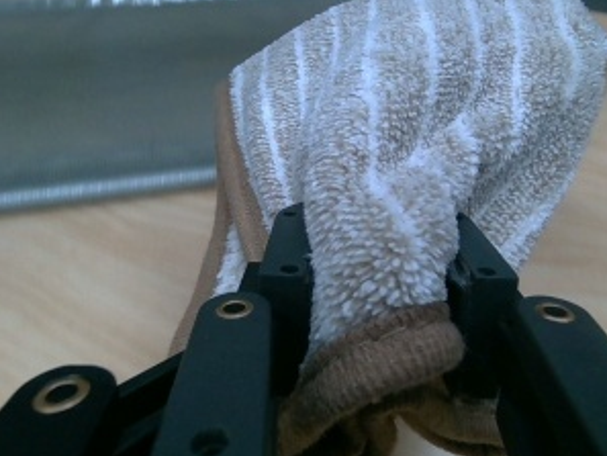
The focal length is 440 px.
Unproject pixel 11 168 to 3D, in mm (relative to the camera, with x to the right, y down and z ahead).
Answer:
(-156, -32, 245)

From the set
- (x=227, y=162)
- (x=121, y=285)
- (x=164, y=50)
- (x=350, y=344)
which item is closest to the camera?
(x=350, y=344)

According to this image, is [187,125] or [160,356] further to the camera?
[187,125]

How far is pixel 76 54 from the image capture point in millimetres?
332

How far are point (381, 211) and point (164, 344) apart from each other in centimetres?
12.2

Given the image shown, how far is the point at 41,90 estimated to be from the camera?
0.979 ft

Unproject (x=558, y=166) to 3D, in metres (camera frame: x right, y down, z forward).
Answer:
(0.073, -0.018, 0.121)

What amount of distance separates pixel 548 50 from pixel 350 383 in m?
0.09

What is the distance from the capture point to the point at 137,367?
16.8 cm

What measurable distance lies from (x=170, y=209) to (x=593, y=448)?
206 mm

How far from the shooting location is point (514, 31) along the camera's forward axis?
10.6 cm

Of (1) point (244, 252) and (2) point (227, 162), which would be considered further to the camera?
(2) point (227, 162)

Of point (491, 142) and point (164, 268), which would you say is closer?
point (491, 142)

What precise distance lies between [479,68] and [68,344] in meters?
0.17

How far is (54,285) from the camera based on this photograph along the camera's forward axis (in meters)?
0.19

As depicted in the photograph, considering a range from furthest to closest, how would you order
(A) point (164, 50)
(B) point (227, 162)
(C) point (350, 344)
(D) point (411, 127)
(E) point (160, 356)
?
(A) point (164, 50) > (E) point (160, 356) > (B) point (227, 162) > (D) point (411, 127) > (C) point (350, 344)

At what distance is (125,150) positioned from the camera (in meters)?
0.26

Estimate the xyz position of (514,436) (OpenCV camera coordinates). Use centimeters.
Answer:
(3.3, 3.3, 6.7)

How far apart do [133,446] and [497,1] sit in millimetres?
133

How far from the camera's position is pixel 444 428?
0.09 metres

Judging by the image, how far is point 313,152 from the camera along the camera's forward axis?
10.0cm

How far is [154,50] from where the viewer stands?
33.6cm

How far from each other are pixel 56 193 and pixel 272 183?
166mm
